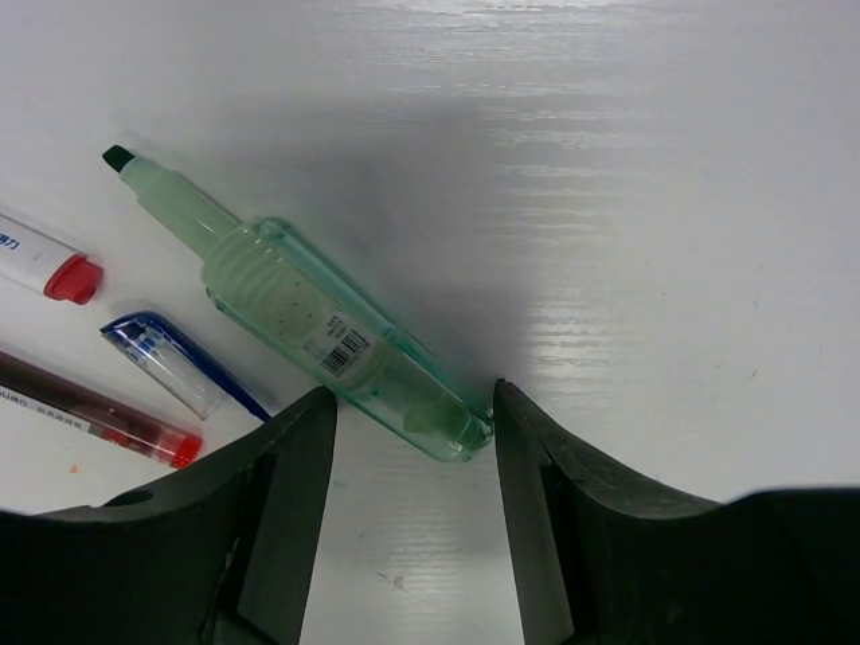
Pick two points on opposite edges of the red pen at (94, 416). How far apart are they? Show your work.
True size ≈ 1.1 cm
Edge pixels: (88, 432), (103, 396)
Apparent size = √((103 - 88)² + (432 - 396)²) = 39 px
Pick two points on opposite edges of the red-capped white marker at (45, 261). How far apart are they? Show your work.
True size ≈ 1.3 cm
Edge pixels: (32, 289), (55, 241)
Apparent size = √((55 - 32)² + (289 - 241)²) = 53 px
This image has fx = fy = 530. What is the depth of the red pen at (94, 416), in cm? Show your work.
Depth = focal length · true size / apparent size = 530 · 1.1 / 39 = 14.9 cm
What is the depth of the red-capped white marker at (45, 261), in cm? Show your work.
Depth = focal length · true size / apparent size = 530 · 1.3 / 53 = 13.0 cm
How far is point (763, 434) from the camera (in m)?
0.163
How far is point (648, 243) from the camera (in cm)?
13.7
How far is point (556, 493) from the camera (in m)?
0.077
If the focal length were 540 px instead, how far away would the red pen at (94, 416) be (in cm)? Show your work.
Depth = focal length · true size / apparent size = 540 · 1.1 / 39 = 15.2 cm
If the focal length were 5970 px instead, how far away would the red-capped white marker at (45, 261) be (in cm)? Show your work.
Depth = focal length · true size / apparent size = 5970 · 1.3 / 53 = 146.4 cm
